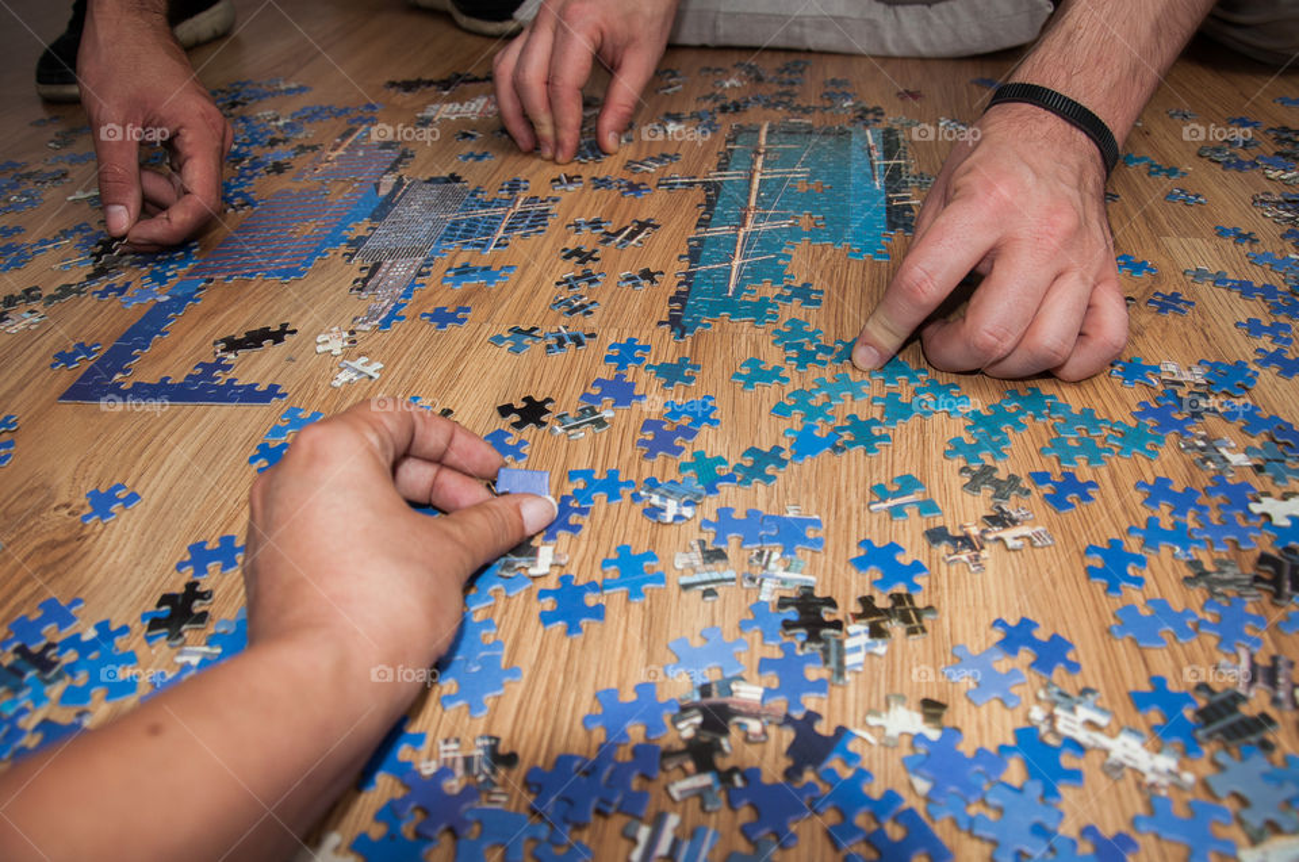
**Question:** Please tell me the depth of the black wristband as seen from the camera.
**Answer:** 40.0 cm

**Question:** Estimate how far from the lens the blue puzzle piece at pixel (631,713) is.
**Answer:** 26.8 cm

**Question:** camera to the scattered puzzle piece on table at pixel (1154,623) distance pls
**Answer:** 28.1 cm

**Question:** In the actual world, the scattered puzzle piece on table at pixel (1154,623) is how far from the blue puzzle piece at pixel (631,713)?
**Answer:** 15.2 cm

**Question:** Find the depth of the spot at pixel (1210,395).
**Answer:** 35.7 cm

**Question:** From this vantage point, how far off is the spot at pixel (1190,232)?
**Answer:** 45.2 cm

**Question:** Which one is more in the foreground, the spot at pixel (110,640) or the spot at pixel (307,363)?
**Answer:** the spot at pixel (110,640)

